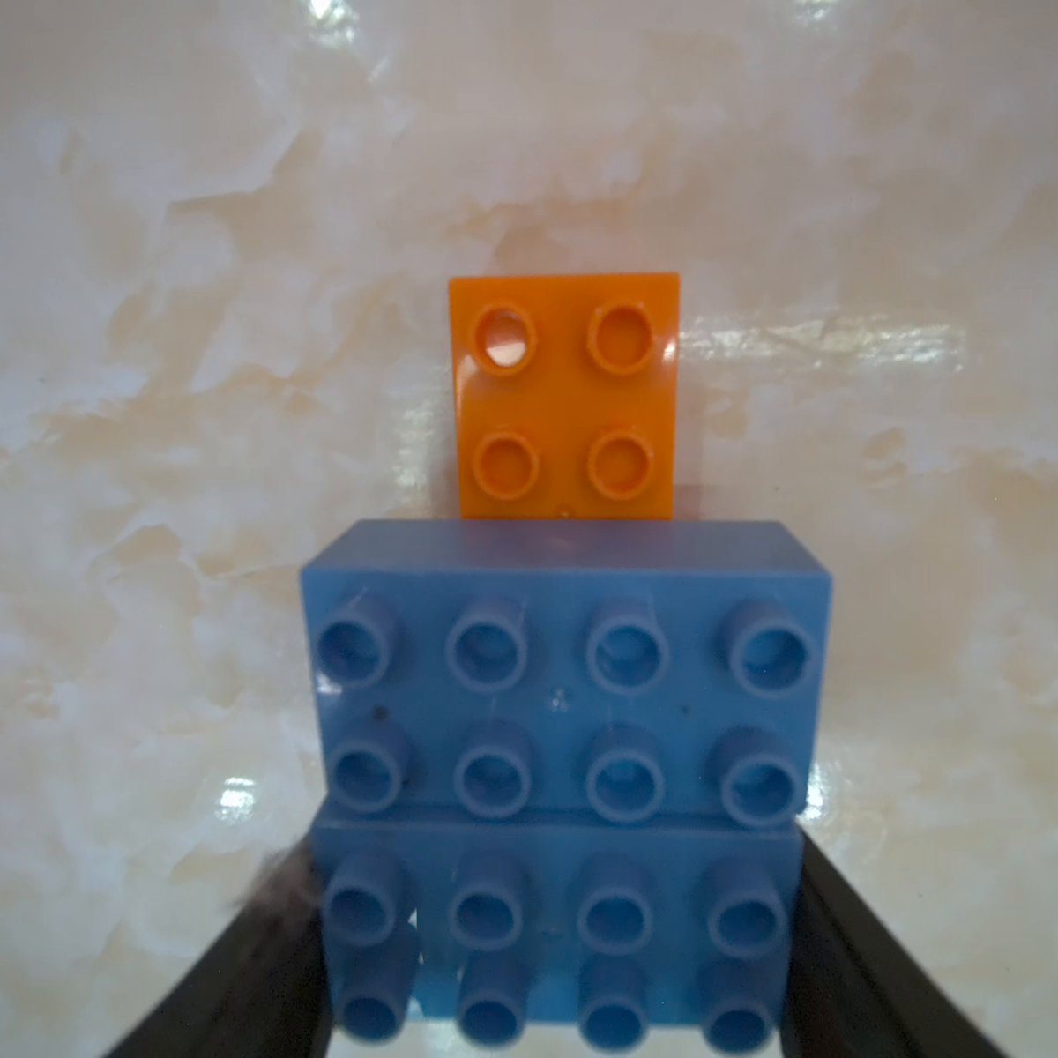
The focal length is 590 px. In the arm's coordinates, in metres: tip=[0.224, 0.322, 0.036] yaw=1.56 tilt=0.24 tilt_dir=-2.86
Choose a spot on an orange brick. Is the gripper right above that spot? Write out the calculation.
Orange brick: at (563, 343)
Spot straight below the gripper: (542, 859)
Offset right in the picture ~ 0.002 m
Offset up in the picture ~ 0.075 m
Picture right, in the arm's axes = (cos(yaw), sin(yaw)) = (cos(1.56), sin(1.56)) = (0.011, 1.000)
Picture up, in the arm's axes = (-sin(yaw), cos(yaw)) = (-1.000, 0.011)
Move = offset right * picture right + offset up * picture up = 0.002 * (0.011, 1.000) + 0.075 * (-1.000, 0.011) = (-0.075, 0.003) m
New position = tip + move = (0.224, 0.322) + (-0.075, 0.003) = (0.149, 0.325) m
Distance to move = sqrt((-0.075)**2 + 0.003**2) = 0.075 m
Lined up (within 0.02 m)? 0.075 >= 0.02, so no
